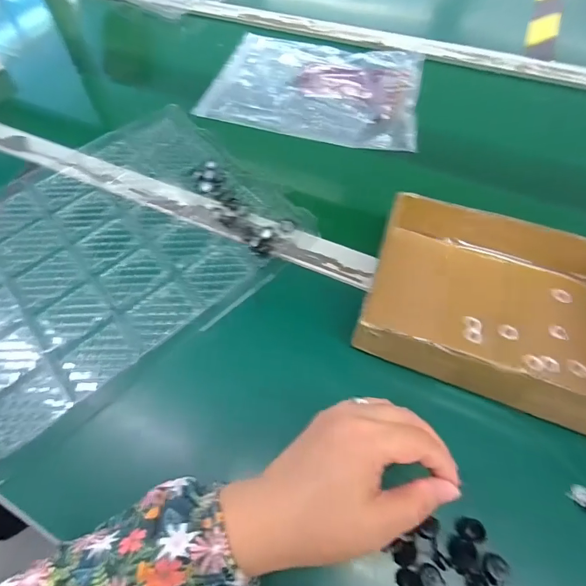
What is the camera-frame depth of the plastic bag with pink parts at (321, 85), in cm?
59.7
